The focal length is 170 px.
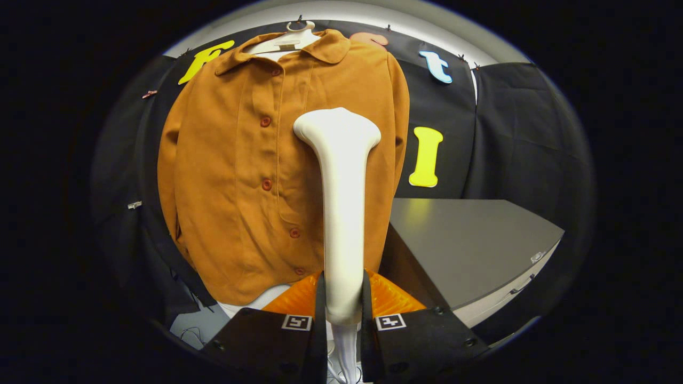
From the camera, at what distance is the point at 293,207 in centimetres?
22.3

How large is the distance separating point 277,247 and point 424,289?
0.198m

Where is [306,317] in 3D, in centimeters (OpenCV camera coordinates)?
(-1.9, 6.6, 6.5)

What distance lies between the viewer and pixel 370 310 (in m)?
0.079

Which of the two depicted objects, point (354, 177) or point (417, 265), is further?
point (417, 265)

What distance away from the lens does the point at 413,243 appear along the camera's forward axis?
200 millimetres

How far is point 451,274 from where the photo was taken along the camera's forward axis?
139mm

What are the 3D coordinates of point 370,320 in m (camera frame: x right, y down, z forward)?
(0.013, 0.072, 0.069)

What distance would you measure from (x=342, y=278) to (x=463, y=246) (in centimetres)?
17.7

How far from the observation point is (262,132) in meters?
0.196

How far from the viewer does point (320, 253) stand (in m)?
0.242

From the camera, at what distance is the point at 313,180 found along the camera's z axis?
8.72 inches

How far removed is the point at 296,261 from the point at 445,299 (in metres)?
0.204

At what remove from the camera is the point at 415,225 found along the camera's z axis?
251 millimetres

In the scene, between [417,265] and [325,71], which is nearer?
[417,265]

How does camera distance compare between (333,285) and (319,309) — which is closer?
(319,309)

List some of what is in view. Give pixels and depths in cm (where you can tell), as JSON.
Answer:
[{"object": "steamer handle", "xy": [342, 214], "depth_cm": 12.6}, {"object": "grey worktop", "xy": [470, 239], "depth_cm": 20.3}, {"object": "hanger", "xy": [291, 40]}, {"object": "orange shirt", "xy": [229, 176], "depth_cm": 20.2}]

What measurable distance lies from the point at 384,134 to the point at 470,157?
831mm
